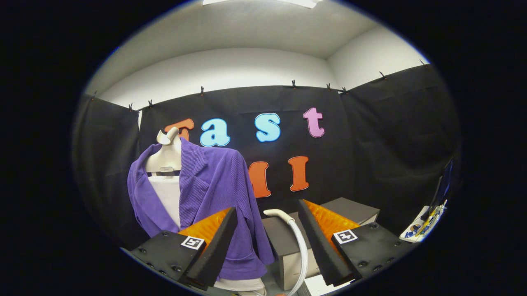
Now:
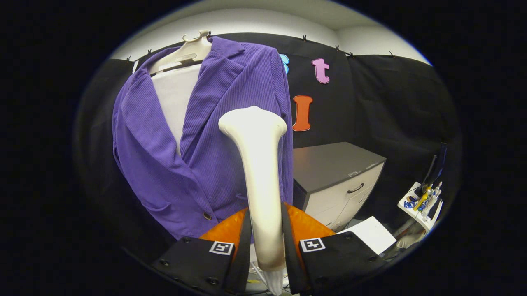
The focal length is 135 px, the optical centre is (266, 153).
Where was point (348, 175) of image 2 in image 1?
hidden
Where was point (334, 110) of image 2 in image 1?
[332, 163]
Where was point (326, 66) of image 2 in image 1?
[319, 116]
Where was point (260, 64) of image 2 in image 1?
[221, 179]
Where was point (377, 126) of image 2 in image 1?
[379, 168]
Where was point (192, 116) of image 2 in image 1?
[183, 217]
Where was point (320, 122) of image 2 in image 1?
[318, 179]
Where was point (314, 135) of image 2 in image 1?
[314, 191]
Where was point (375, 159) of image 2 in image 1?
[365, 217]
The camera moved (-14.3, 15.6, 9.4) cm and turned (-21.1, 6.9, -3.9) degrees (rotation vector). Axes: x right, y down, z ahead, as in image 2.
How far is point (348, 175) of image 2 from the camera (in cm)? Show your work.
Match in image 1: hidden, so can't triangulate
Depth ≈ 39.9 cm
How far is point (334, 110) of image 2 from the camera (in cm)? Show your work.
Match in image 1: (332, 163)
Lens distortion: too large to triangulate
Depth ≈ 102.3 cm
